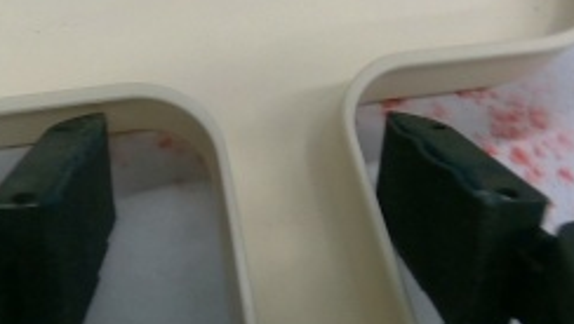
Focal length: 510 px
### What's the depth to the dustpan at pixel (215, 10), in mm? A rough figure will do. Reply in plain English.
I'd estimate 125 mm.

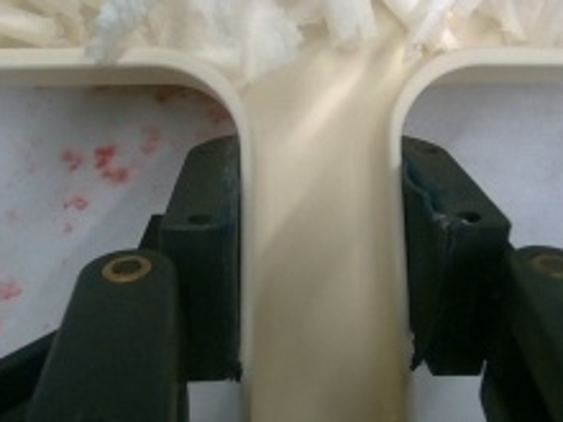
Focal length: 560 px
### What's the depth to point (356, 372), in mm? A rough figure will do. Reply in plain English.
I'd estimate 87 mm.

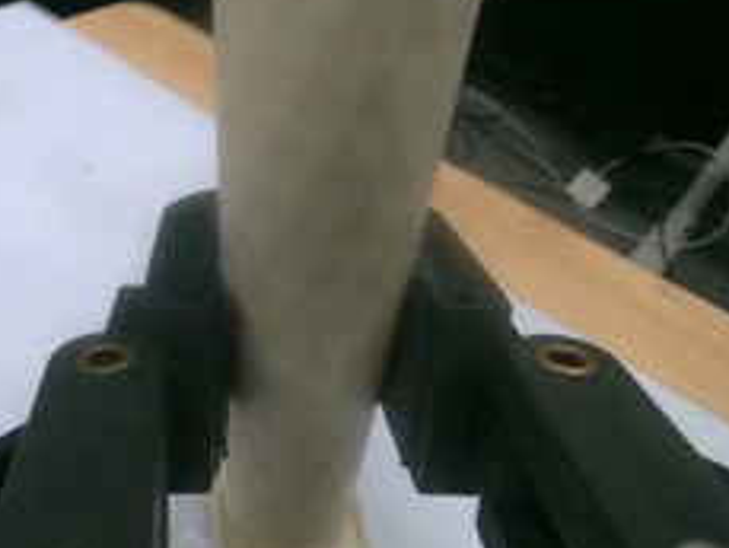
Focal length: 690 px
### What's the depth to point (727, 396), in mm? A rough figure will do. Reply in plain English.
I'd estimate 337 mm.

